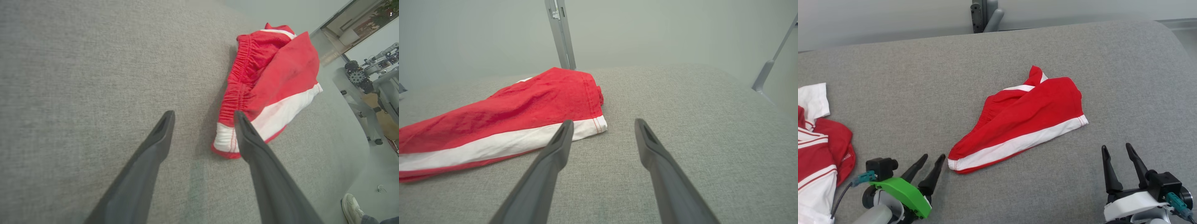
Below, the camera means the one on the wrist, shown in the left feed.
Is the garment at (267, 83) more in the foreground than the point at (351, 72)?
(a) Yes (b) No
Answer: a
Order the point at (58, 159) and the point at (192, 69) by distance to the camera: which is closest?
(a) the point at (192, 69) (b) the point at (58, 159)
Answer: b
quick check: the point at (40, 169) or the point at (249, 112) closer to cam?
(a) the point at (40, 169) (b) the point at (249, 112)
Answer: a
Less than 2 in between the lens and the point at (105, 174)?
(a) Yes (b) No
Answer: b
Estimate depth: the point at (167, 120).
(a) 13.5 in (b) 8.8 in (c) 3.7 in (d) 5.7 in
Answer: c
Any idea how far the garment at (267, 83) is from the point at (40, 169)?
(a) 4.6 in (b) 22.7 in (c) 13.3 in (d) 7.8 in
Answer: d
